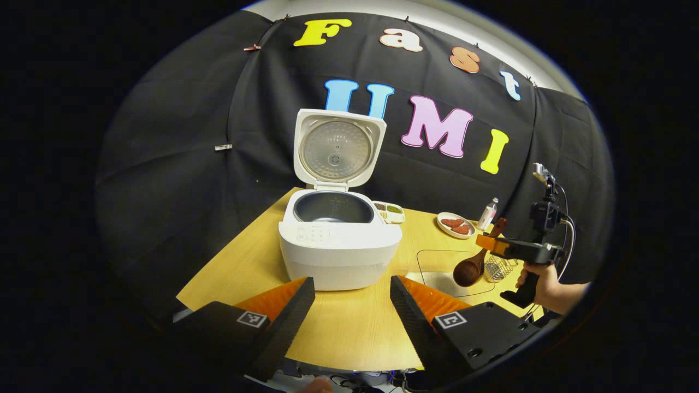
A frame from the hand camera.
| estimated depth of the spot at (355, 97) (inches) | 27.6 |
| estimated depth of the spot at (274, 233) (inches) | 20.5 |
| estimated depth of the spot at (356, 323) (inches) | 10.7 |
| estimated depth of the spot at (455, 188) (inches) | 32.7 |
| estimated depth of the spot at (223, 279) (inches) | 11.6 |
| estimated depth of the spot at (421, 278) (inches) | 16.3 |
